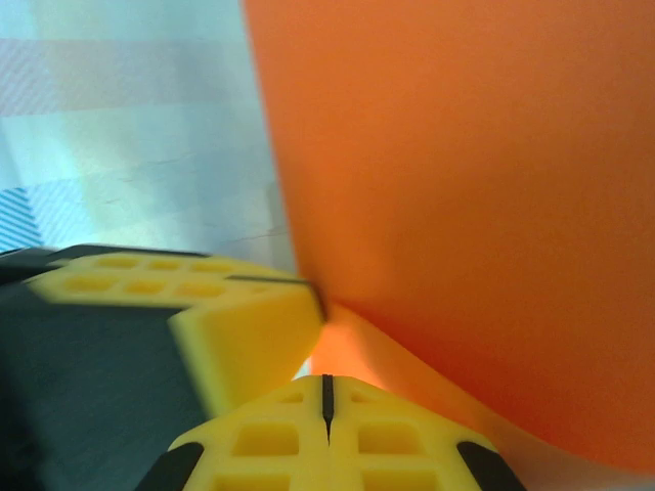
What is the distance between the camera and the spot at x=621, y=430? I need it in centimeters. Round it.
around 6 centimeters
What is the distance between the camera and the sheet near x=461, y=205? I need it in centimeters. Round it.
around 7 centimeters
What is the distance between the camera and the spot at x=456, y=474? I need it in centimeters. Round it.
around 5 centimeters
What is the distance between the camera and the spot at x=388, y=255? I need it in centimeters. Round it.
around 9 centimeters
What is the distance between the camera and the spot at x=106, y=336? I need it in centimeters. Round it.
around 8 centimeters
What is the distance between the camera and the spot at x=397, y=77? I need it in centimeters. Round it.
around 7 centimeters
